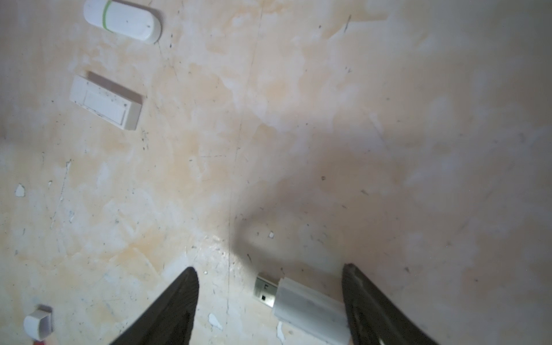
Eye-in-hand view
Check which of point (103, 325) and point (486, 38) is farther from the camera.
=> point (103, 325)
Has point (88, 18) got more than 0.3 metres of space between it and the camera?
=> no
Depth reading at point (407, 234)?
=> about 0.093 metres
What's the distance to point (122, 170) from the camera position?
=> about 0.138 metres
